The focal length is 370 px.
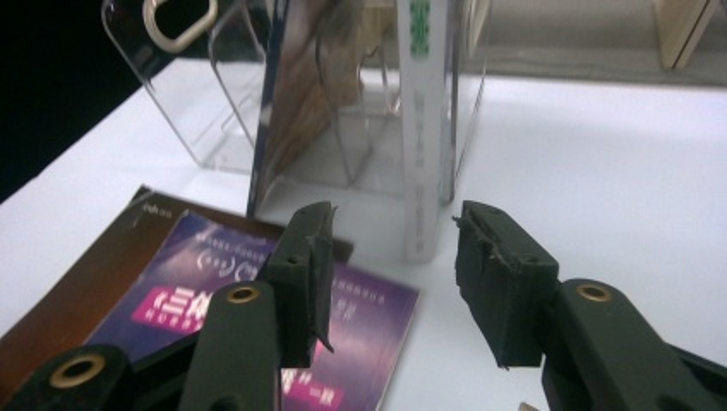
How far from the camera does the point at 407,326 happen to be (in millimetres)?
205

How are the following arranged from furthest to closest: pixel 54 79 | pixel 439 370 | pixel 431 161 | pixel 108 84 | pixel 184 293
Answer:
pixel 108 84 → pixel 54 79 → pixel 184 293 → pixel 439 370 → pixel 431 161

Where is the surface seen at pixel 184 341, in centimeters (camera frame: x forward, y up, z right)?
(6.5, -2.4, -3.1)

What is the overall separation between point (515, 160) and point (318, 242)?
246 mm

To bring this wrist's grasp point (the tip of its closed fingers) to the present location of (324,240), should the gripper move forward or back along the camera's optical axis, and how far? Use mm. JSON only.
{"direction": "back", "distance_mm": 24}

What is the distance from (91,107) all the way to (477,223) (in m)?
1.475

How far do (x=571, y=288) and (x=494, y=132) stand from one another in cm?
26.5

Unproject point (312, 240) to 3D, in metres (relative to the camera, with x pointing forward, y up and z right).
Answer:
(0.081, -0.007, -0.011)

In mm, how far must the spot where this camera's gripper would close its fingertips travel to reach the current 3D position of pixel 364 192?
178

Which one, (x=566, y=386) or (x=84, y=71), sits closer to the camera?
(x=566, y=386)

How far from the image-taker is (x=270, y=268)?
7.3 centimetres

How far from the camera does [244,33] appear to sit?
0.865ft

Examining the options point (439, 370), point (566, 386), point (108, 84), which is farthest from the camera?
point (108, 84)

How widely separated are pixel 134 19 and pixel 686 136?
1.370 feet

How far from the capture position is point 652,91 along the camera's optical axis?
0.314 m

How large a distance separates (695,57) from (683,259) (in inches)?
63.87

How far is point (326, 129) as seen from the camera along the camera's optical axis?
0.343 m

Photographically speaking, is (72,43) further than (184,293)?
Yes

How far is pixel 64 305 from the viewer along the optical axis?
250 mm

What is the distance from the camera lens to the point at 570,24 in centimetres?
162.6

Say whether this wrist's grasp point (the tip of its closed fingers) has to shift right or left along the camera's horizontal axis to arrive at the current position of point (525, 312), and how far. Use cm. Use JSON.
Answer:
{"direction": "right", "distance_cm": 2.2}

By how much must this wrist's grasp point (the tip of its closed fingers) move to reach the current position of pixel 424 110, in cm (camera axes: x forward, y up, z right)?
(3.9, 4.6, 1.6)

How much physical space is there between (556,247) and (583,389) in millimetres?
195

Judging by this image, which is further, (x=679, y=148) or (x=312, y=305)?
(x=679, y=148)

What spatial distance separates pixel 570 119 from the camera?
12.11 inches

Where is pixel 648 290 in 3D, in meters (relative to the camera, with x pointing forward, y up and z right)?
(0.208, -0.047, 0.161)

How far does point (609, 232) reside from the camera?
23.6cm
